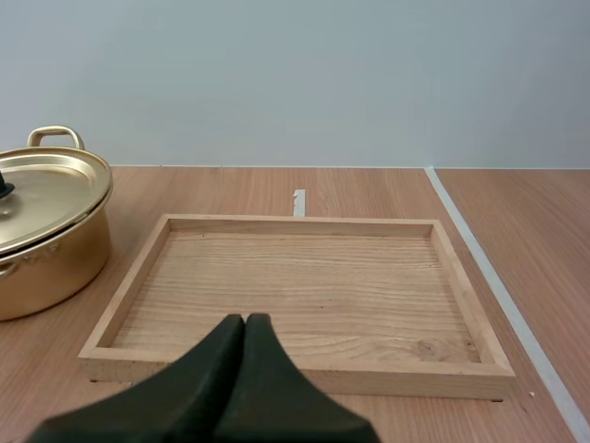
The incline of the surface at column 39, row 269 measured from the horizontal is 78°.
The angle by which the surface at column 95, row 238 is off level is 76°.
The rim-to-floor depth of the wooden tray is 0.6 inches.
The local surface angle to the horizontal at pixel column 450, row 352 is 0°.
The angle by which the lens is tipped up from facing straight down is 55°.
